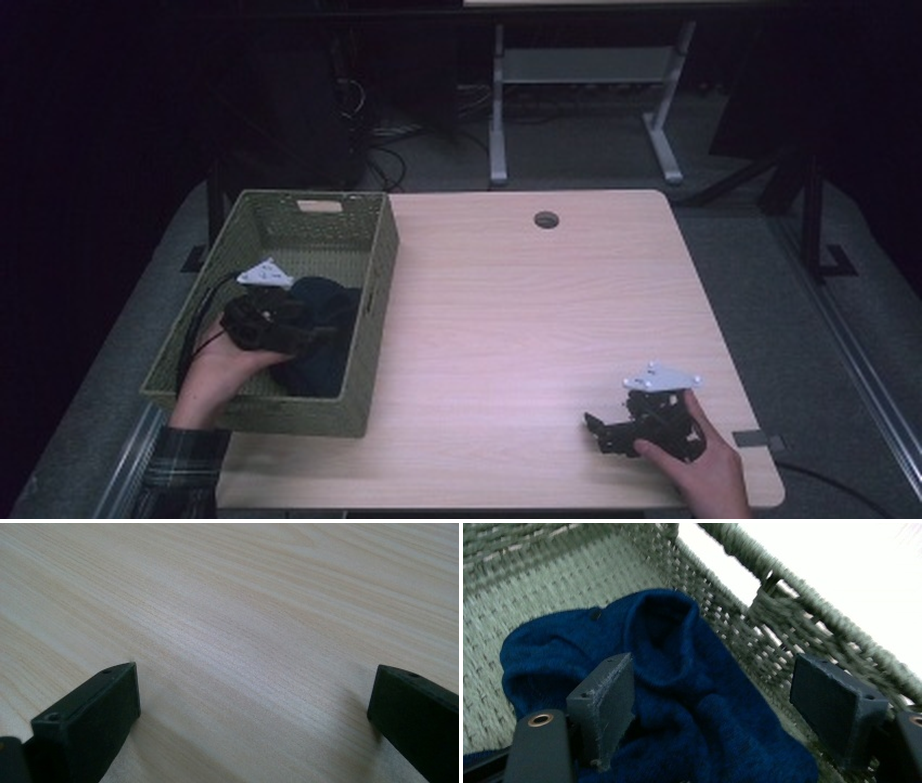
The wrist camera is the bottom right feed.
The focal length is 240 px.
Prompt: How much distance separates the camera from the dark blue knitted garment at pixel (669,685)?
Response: around 168 millimetres

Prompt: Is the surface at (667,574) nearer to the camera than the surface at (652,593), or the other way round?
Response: the surface at (652,593)

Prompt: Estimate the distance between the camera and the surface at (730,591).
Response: around 184 millimetres

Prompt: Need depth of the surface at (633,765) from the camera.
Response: around 153 millimetres

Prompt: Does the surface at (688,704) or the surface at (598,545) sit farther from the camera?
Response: the surface at (598,545)

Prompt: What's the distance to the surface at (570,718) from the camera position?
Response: around 68 millimetres

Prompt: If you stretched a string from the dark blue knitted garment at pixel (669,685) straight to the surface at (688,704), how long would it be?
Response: around 21 millimetres

